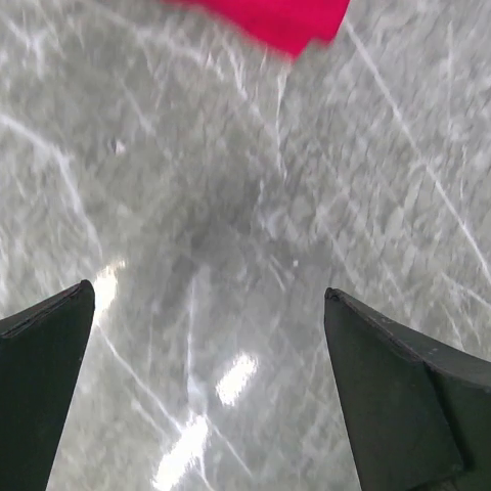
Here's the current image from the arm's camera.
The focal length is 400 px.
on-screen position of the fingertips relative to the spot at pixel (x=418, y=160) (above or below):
below
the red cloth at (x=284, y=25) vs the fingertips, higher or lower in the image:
higher
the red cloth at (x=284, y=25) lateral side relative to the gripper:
right
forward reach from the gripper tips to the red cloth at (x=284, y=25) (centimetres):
24.6
